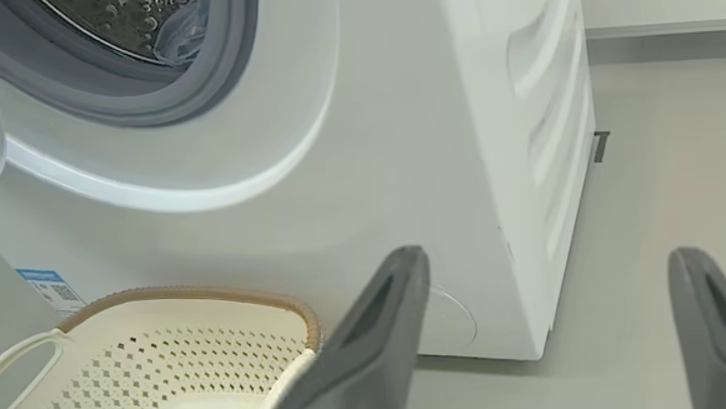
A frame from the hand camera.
Query: the point at (531, 6) or the point at (599, 134) nearer to camera
Tell me briefly.
Result: The point at (531, 6), I think.
Query: Which one is less deep in the scene, the point at (596, 86) or the point at (185, 359)? Tell me briefly.
Result: Closer: the point at (185, 359)
Query: distance between the point at (311, 183) and the point at (185, 359)? A rough figure will do. Tell me briefly.
Result: About 31 centimetres.
Query: What's the extra depth of the point at (123, 273) beyond the point at (311, 183)? A rough figure will do. Tell me briefly.
Result: Around 20 centimetres, I think.
Query: Give the depth of the point at (614, 126) relative to the camera. A rough figure will do. Tell me briefly.
Result: Approximately 97 centimetres.
Query: how far is the point at (614, 126) from the point at (531, 6) in real life
A rough figure will do. Answer in a sentence.
Result: That's roughly 45 centimetres.
